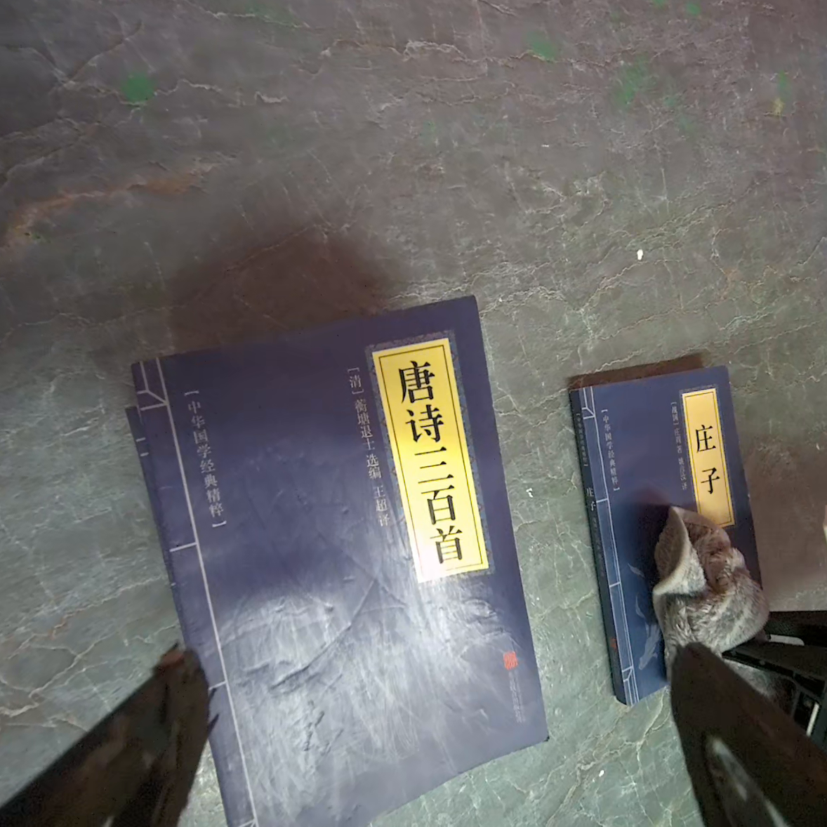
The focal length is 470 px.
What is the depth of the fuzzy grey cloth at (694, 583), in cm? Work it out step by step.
Actual span ≈ 5.7 cm
Endpoints: (653, 593), (748, 572)
Span in the image = √((748 - 653)² + (593 - 572)²) = 97 px
Distance = focal length × actual span / span in the image = 470 × 5.7 / 97 = 27.6 cm
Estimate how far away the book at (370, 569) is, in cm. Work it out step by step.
Actual span ≈ 12.8 cm
Endpoints: (177, 608), (513, 541)
Span in the image = √((513 - 177)² + (608 - 541)²) = 343 px
Distance = focal length × actual span / span in the image = 470 × 12.8 / 343 = 17.5 cm
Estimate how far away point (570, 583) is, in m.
0.293
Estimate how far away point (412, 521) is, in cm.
19.2
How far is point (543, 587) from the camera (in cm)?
28.5
